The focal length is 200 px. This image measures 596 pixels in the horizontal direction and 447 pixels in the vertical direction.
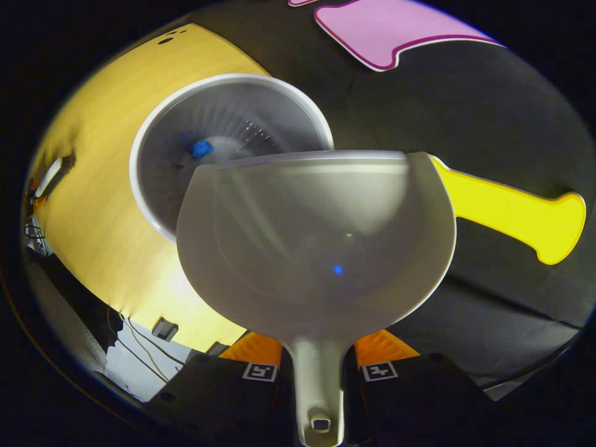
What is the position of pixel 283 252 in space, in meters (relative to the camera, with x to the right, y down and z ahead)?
(-0.012, 0.026, 0.158)

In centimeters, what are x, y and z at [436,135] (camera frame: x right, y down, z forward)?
(19.2, -14.7, 20.6)

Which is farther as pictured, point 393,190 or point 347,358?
point 393,190

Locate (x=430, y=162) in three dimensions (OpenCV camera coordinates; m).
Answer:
(0.107, -0.058, 0.129)

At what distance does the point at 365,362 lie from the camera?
0.229 feet

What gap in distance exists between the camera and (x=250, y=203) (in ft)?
0.52

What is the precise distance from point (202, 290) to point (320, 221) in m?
0.11

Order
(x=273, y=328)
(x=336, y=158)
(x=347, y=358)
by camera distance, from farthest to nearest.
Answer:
(x=336, y=158)
(x=273, y=328)
(x=347, y=358)

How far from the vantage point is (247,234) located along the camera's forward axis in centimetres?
15.9

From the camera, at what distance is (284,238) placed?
0.16m

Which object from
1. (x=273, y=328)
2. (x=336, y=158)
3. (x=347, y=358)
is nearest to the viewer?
(x=347, y=358)

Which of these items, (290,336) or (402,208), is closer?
(290,336)

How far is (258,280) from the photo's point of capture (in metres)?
0.15

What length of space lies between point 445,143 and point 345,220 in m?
0.21

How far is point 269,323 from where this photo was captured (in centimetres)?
11.2

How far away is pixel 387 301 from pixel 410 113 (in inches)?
11.10

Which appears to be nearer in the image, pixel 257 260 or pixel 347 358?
pixel 347 358

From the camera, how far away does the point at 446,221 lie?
115 millimetres

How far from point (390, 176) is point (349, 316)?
0.13m

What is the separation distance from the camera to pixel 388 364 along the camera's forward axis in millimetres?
58

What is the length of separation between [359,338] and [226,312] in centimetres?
8.3

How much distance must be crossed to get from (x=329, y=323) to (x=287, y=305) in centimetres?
3.6

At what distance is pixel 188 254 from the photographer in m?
0.13
